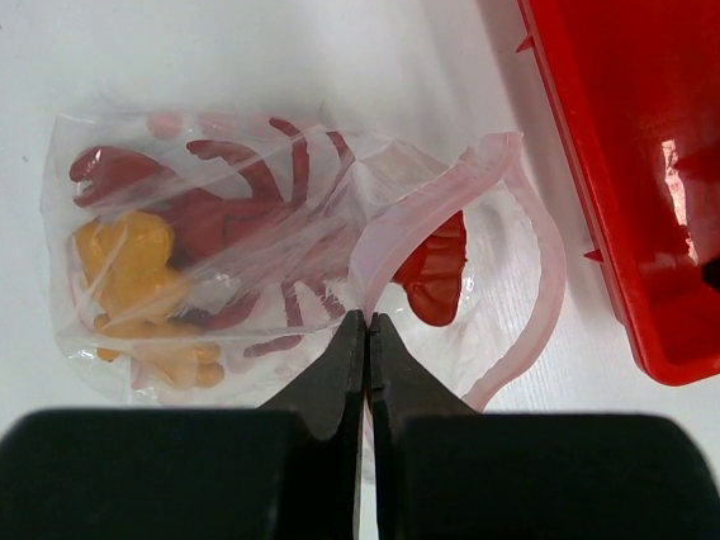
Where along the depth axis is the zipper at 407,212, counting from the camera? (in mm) 160 mm
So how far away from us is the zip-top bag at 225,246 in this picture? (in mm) 330 mm
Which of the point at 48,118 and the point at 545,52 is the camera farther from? The point at 48,118
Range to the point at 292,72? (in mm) 339 mm
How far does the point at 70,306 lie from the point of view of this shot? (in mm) 369 mm
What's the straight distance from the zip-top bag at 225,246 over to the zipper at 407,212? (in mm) 200 mm
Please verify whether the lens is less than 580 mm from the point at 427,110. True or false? True
